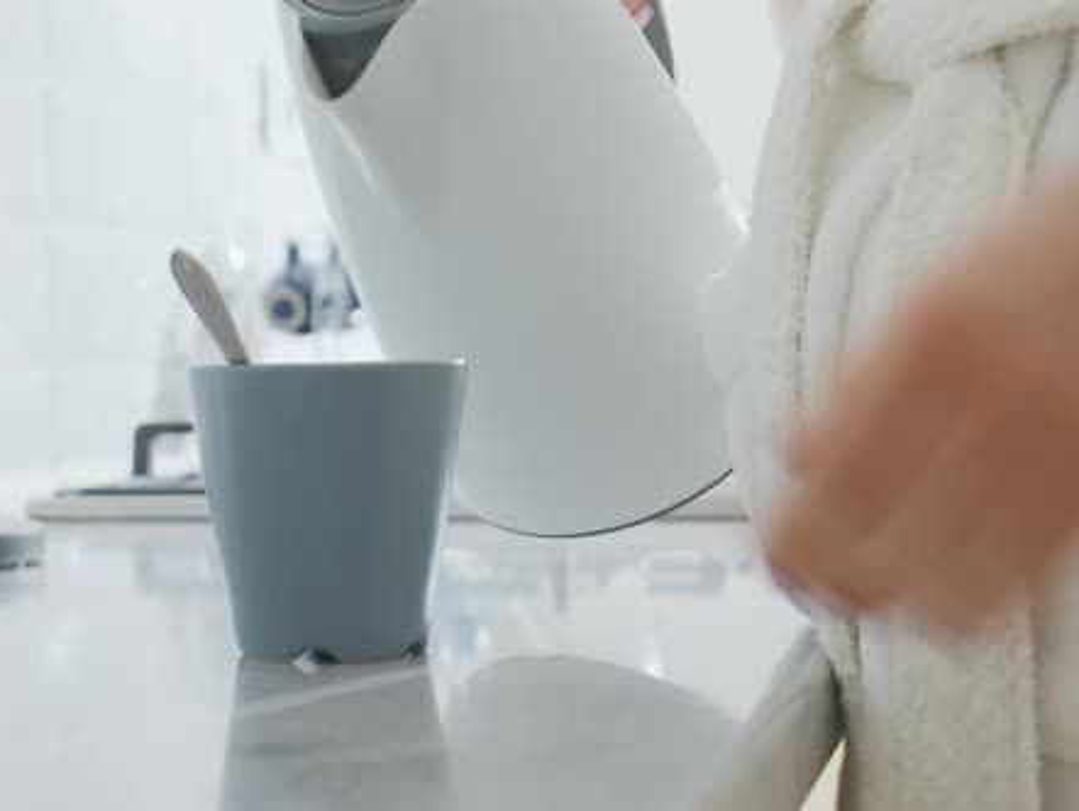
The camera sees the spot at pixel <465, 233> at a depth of 967 millimeters.
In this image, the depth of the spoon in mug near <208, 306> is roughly 861 millimeters.
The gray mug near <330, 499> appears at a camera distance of 802 millimeters.
